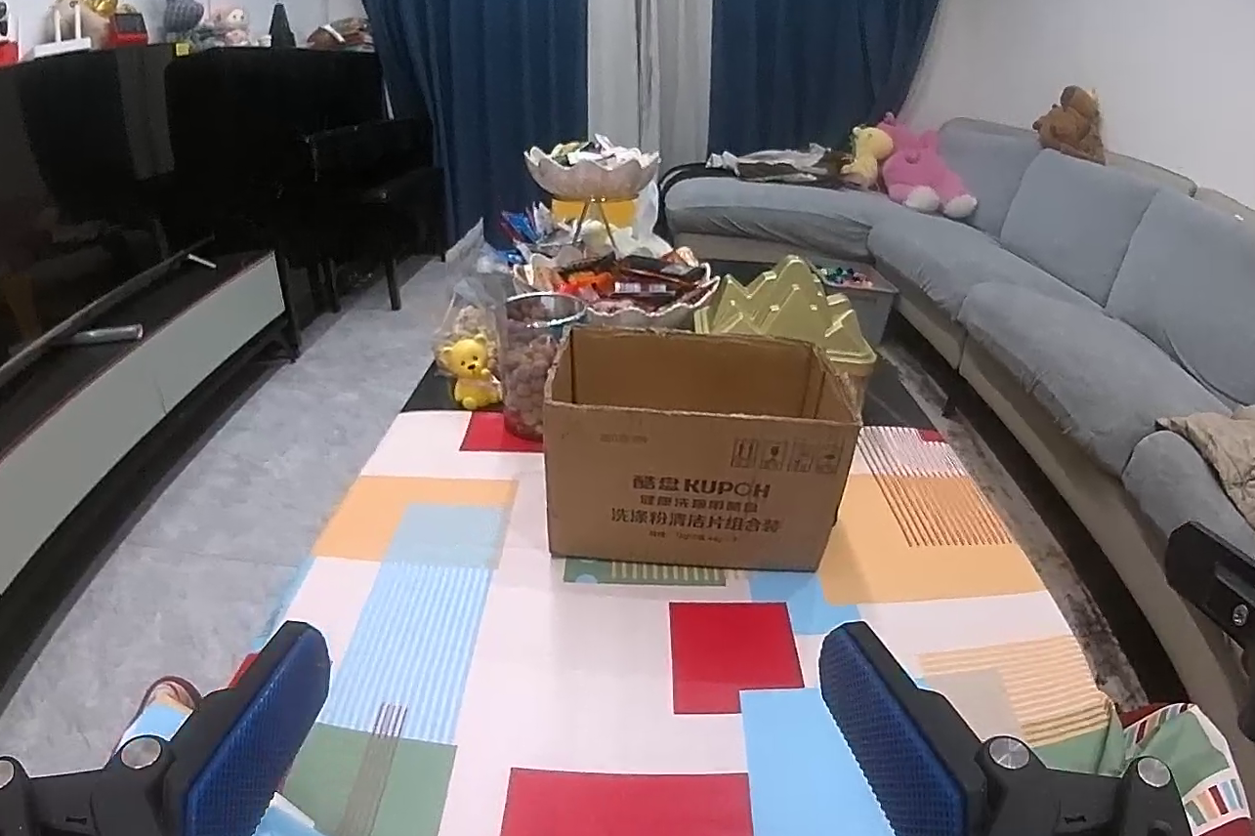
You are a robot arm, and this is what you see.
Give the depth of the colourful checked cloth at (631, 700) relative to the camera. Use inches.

15.2 inches

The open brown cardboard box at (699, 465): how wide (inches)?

9.1 inches

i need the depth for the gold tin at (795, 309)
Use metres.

0.607 metres

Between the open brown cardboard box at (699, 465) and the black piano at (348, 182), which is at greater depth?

the black piano

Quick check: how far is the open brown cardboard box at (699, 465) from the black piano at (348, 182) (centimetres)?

192.7 centimetres

